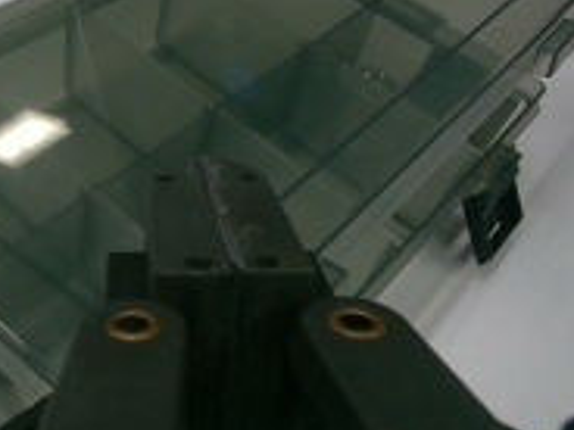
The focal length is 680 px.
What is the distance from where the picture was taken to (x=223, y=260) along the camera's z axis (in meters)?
0.082

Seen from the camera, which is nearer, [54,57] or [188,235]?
[188,235]

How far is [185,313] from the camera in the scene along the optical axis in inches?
3.15

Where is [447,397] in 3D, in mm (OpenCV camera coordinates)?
(14, 16, 65)

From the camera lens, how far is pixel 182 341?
0.070 metres

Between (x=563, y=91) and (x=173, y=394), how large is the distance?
0.294 metres

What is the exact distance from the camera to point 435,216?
0.194m

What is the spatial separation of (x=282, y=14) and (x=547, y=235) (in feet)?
0.397

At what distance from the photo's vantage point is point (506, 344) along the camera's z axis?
22.4cm

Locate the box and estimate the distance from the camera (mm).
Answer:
[394,23], 253 mm

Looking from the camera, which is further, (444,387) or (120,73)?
(120,73)

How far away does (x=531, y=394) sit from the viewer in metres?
0.215

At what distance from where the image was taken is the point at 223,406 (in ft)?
0.273

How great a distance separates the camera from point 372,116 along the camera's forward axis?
21.8 centimetres

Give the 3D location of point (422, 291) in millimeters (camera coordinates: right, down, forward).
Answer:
(41, 23, 227)

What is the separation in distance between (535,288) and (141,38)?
0.155m

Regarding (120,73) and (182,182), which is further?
(120,73)
